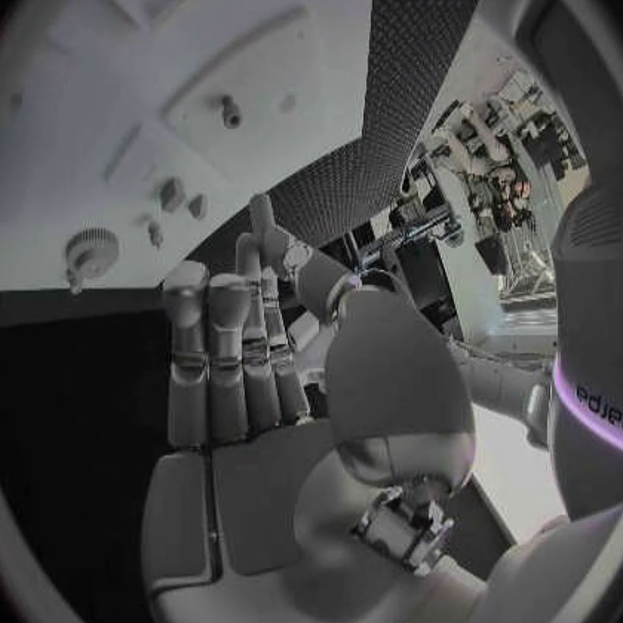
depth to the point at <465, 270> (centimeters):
250.2
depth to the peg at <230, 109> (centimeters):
10.2
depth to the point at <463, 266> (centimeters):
249.8
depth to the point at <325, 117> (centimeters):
16.7
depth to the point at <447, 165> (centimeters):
207.8
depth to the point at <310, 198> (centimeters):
32.5
